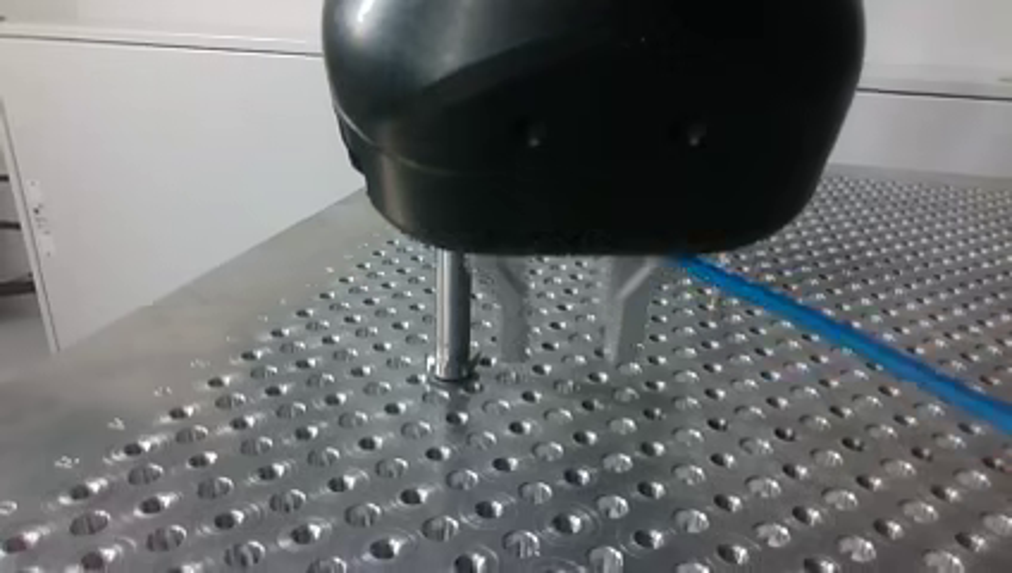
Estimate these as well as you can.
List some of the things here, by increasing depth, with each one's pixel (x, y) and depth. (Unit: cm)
metal rod: [452, 361], 24.5 cm
white cabinet: [936, 79], 102.8 cm
white cabinet: [142, 161], 131.3 cm

